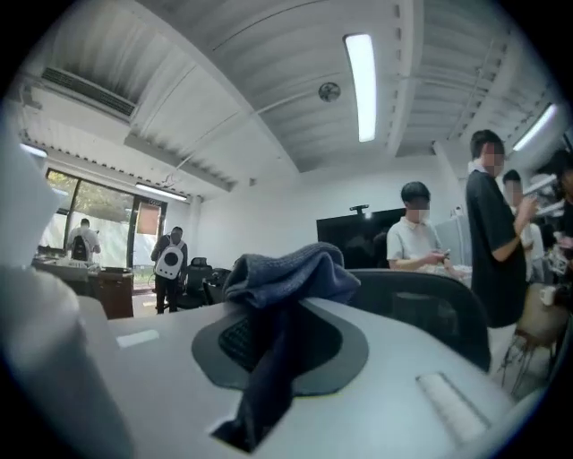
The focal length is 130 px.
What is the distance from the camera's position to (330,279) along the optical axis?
0.343 feet

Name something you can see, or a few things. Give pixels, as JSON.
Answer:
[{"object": "cloth", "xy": [287, 274]}]

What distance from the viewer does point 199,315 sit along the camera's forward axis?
0.193 ft
